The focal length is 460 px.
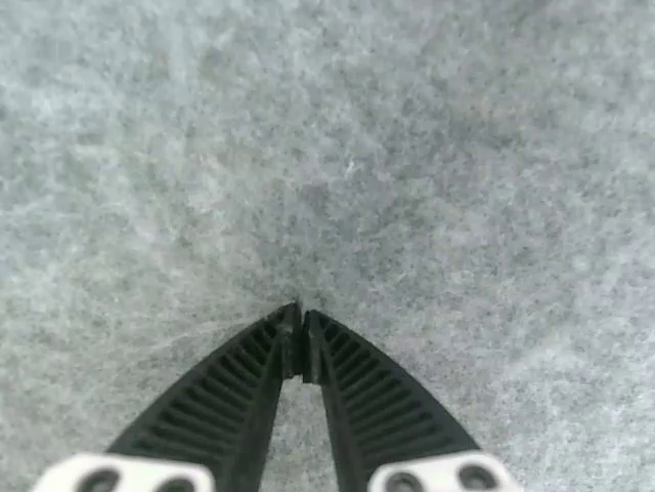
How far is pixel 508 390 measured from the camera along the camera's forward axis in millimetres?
133

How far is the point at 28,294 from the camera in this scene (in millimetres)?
121

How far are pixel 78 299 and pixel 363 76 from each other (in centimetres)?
9.2

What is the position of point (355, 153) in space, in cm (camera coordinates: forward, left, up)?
(11.5, -0.8, 2.2)

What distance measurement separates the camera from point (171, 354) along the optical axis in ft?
0.409

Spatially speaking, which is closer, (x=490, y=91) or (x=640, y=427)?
(x=490, y=91)

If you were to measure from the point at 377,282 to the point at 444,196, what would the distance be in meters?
0.028

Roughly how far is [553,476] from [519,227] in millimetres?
79

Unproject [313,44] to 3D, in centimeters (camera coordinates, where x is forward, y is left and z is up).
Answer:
(10.9, 0.2, 4.6)

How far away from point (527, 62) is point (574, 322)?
71 millimetres

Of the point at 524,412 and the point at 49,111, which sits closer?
the point at 49,111

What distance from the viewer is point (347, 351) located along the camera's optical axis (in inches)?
4.21

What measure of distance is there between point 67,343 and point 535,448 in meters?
0.135

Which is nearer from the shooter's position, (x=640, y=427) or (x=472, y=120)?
(x=472, y=120)

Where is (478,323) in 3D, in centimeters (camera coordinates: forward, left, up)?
(12.8, -4.3, -2.3)

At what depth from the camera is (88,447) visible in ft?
0.421

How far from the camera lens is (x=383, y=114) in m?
0.113

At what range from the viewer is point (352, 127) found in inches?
4.48

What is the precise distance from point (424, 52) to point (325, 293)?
0.211 ft

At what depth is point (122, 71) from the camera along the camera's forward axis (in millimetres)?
109

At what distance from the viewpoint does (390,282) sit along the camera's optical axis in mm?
124
